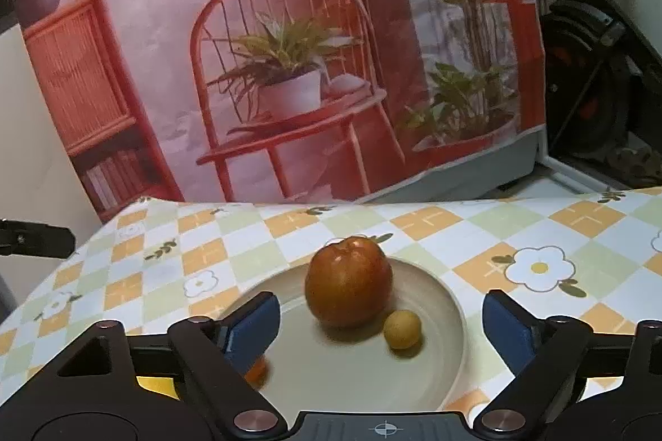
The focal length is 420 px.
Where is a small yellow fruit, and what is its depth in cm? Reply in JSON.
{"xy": [401, 330], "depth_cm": 26.7}
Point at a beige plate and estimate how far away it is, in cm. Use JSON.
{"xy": [316, 368], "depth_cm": 27.6}
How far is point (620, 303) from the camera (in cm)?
26.2
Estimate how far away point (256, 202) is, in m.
0.955
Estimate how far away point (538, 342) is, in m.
0.089
